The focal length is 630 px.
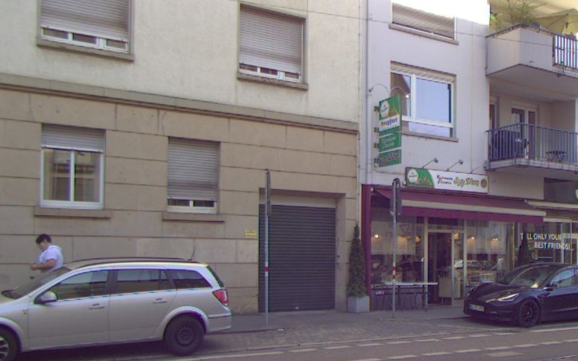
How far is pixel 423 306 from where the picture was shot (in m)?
16.1

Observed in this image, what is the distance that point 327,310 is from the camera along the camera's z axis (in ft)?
49.8

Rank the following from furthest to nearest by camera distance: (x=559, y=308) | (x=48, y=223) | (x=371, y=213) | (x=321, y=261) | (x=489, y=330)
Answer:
(x=371, y=213), (x=321, y=261), (x=559, y=308), (x=48, y=223), (x=489, y=330)

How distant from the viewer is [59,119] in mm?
13818

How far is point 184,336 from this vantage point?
34.6 feet

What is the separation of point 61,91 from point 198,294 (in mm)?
5620

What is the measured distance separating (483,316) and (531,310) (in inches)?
48.5

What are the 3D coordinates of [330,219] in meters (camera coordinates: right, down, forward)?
(1.10, 0.99, 16.64)

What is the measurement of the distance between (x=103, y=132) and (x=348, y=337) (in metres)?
6.68

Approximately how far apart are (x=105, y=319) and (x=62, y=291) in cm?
73

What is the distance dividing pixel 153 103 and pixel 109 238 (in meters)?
3.00

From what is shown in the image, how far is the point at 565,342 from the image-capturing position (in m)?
9.71

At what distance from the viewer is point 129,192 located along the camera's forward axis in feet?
46.6

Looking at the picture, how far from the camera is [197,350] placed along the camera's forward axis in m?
10.4

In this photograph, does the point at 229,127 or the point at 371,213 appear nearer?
the point at 229,127

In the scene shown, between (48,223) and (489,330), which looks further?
(48,223)

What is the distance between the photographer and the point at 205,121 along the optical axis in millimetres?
15033

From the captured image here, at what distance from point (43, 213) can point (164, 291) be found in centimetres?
434

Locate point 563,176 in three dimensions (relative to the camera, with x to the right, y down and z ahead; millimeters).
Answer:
(9196, -195, 20196)

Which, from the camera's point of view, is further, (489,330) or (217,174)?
(217,174)

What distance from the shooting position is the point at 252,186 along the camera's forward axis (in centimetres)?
1540

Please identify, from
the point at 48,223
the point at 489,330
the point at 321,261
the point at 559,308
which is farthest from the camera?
the point at 321,261

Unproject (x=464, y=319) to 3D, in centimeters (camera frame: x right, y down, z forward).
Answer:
(407, 309, 1409)
